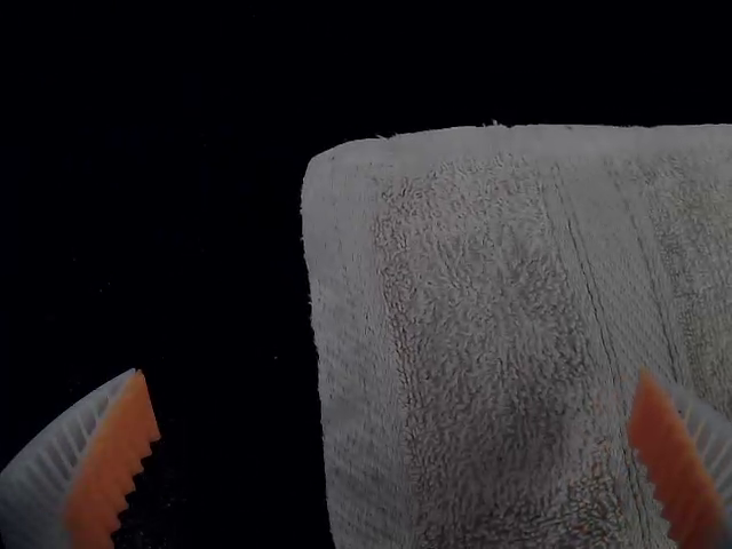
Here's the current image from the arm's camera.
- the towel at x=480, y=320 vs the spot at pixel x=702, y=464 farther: The towel at x=480, y=320.
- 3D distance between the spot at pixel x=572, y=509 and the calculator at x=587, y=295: Not in frame.
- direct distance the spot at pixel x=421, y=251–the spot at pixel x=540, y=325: 0.03 metres.
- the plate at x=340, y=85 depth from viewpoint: Can't see any plate.
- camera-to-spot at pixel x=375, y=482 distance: 0.13 metres.
